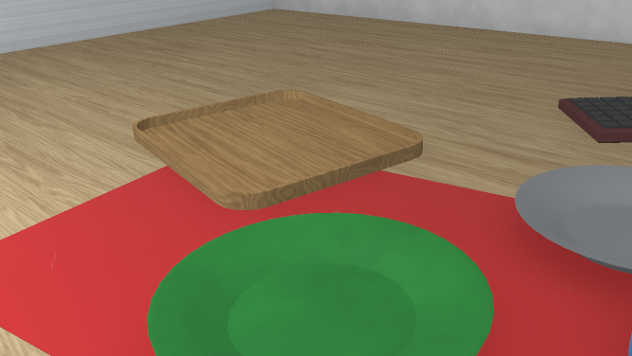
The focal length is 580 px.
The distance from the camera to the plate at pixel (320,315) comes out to 14 inches.
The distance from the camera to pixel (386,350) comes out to 13 inches.
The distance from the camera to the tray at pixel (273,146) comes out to 26 inches.
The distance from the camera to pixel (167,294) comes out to 14 inches.
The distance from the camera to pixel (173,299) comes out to 14 inches.
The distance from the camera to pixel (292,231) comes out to 17 inches.
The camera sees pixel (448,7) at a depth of 53 inches.
